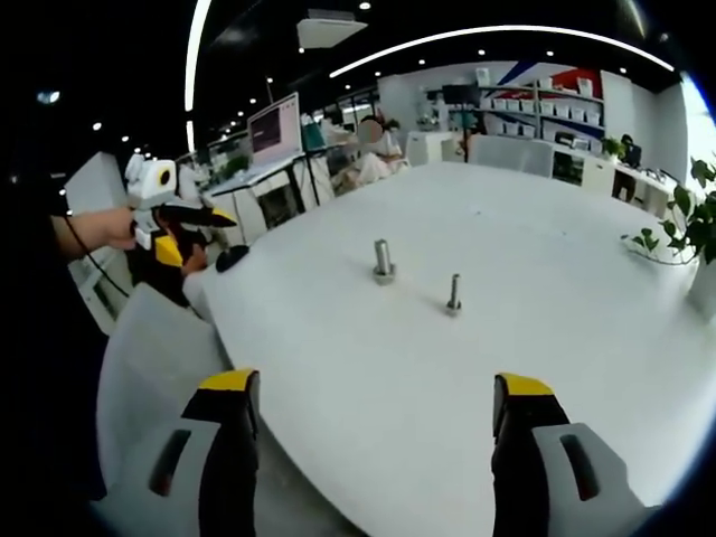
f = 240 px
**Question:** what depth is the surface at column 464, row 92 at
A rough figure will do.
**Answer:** Close to 246 cm.

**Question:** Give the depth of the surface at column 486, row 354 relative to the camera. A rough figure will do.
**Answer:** Roughly 23 cm.

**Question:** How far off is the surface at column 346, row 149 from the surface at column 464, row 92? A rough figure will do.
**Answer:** roughly 201 cm

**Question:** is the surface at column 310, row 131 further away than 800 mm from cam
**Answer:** yep

